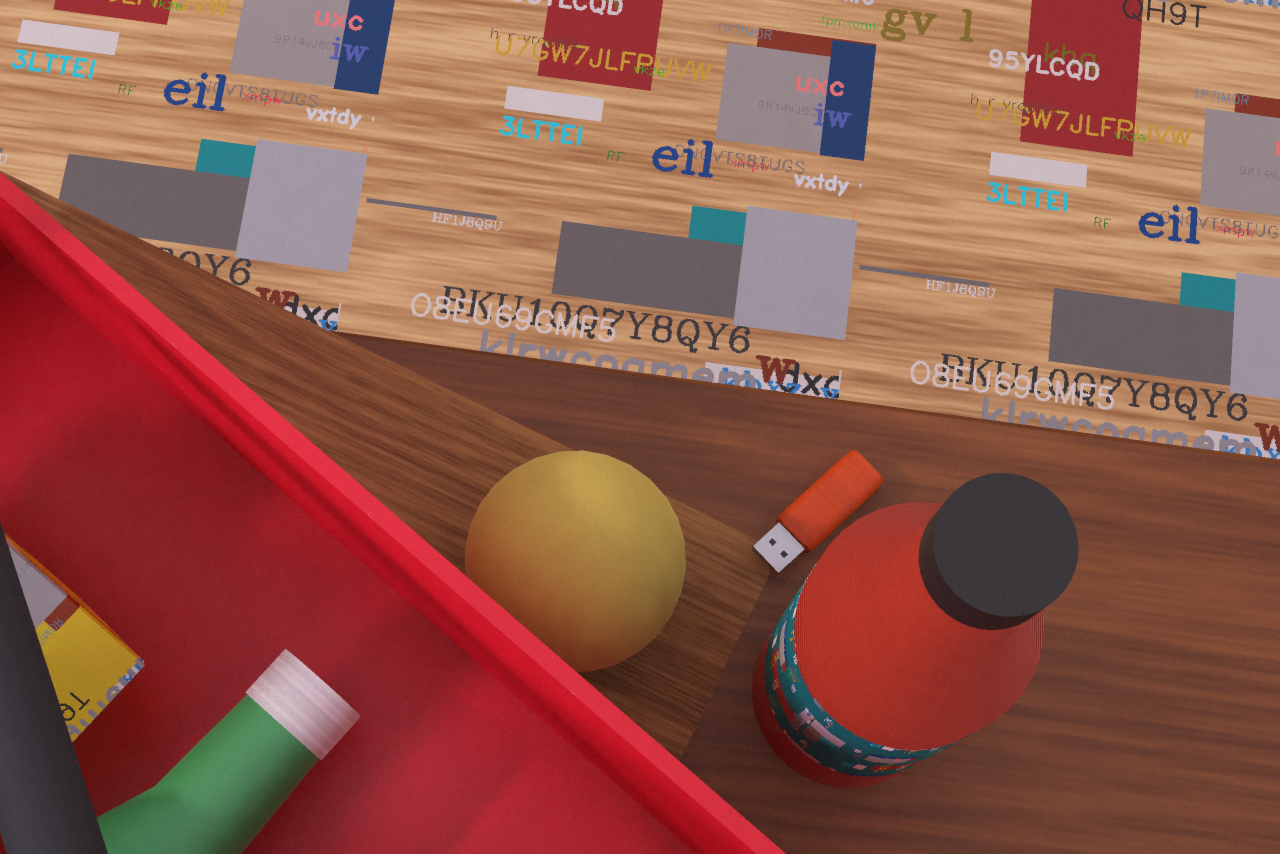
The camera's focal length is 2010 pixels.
From the bottle at (x=914, y=630), how far is the spot at (x=955, y=619)?
-> 2.9 cm
In this picture, how far from the camera is the ball at (x=580, y=555)?
A: 101.9 cm B: 320.3 cm C: 57.4 cm D: 180.6 cm
-> C
Give the depth of the bottle at (x=914, y=630) relative to the camera.
A: 45.2 cm B: 20.9 cm C: 97.6 cm
-> A
The spot at (x=955, y=619) closer than the plug at (x=818, y=511)?
A: No B: Yes
-> B
Check whether the distance from the camera to the spot at (x=1272, y=346) exceeds 90 cm.
A: No B: Yes
-> B
How far does the spot at (x=14, y=268) lie from the point of view of this shot?
A: 65.6 cm B: 324.2 cm C: 111.7 cm D: 190.3 cm
-> A
